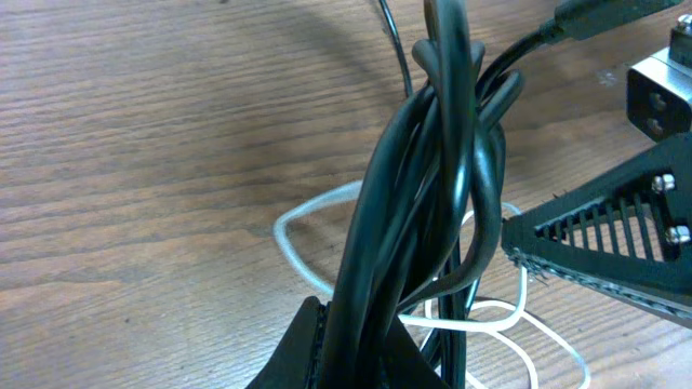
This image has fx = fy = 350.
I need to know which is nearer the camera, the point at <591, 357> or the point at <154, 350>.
Looks like the point at <154, 350>.
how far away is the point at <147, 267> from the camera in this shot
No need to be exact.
Approximately 21 cm.
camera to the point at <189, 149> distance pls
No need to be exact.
Somewhere near 23 cm.
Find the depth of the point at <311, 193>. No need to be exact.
Roughly 24 cm from the viewpoint.
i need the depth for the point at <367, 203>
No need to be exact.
The camera is 7 cm from the point at <367, 203>.
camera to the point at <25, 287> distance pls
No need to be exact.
I'd estimate 20 cm.
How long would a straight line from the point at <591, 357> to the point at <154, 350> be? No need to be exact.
I'd say 29 cm.
